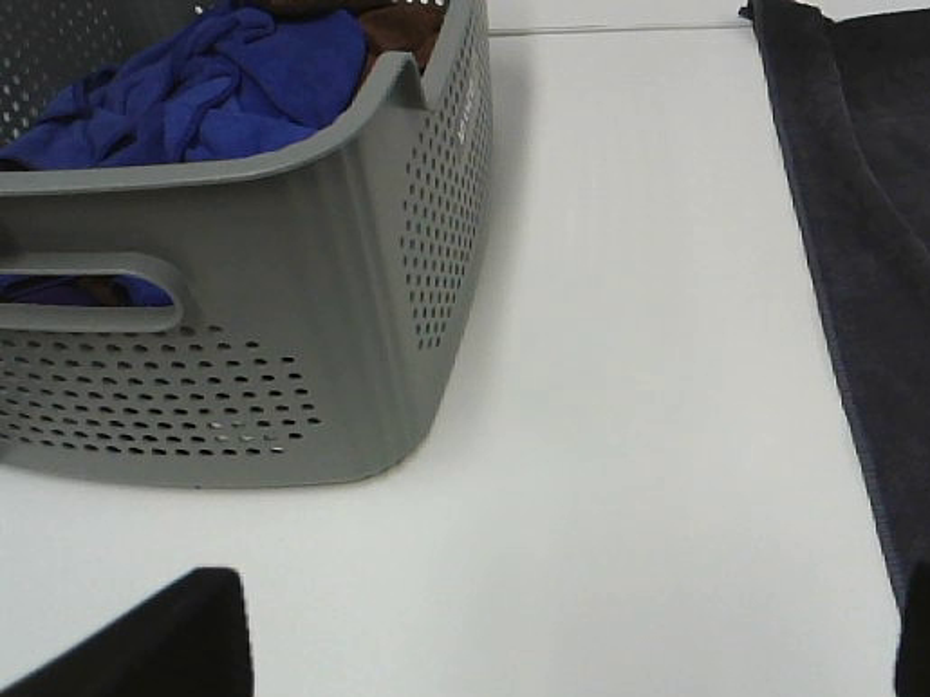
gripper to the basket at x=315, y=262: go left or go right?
Left!
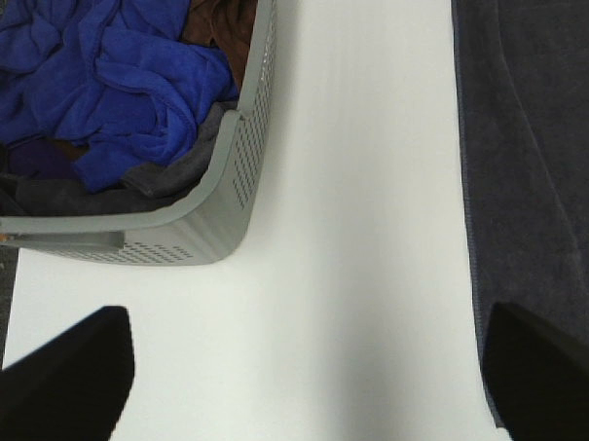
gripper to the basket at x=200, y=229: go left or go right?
Left!
